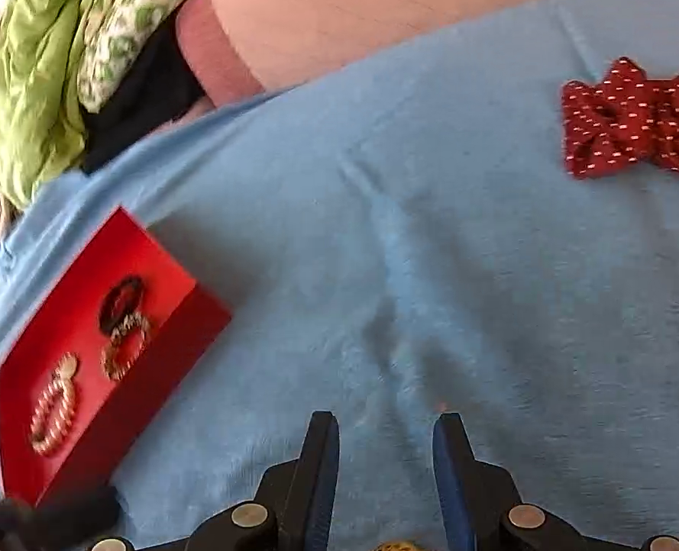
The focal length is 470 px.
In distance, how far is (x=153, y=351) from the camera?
0.27 meters

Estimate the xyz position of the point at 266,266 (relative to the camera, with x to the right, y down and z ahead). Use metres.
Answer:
(-0.048, -0.006, 0.308)

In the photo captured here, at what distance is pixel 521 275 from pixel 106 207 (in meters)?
0.52

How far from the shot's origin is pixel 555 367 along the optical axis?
0.557 feet

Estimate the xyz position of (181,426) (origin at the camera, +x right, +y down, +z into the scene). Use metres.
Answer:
(-0.097, 0.089, 0.262)

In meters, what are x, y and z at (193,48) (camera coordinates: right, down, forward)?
(-0.192, -0.293, 0.535)

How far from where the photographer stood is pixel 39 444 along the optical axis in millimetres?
323

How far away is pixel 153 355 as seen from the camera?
0.873 feet

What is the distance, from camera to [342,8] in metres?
0.45

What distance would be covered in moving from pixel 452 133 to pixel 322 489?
257 mm

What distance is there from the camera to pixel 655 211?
0.18 m

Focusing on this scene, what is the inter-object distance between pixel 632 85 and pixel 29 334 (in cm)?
54.8

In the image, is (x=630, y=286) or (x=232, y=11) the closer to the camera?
(x=630, y=286)

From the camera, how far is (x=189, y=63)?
1.851ft

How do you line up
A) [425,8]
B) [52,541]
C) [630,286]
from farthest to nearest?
[425,8], [630,286], [52,541]

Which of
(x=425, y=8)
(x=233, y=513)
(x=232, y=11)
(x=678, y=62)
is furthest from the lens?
(x=232, y=11)

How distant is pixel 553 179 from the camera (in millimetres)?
226

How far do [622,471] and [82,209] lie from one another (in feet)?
2.01

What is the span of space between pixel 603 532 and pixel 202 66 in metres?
0.62

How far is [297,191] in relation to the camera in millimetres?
344

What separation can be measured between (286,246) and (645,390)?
23.0 centimetres

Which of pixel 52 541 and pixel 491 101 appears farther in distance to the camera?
pixel 491 101
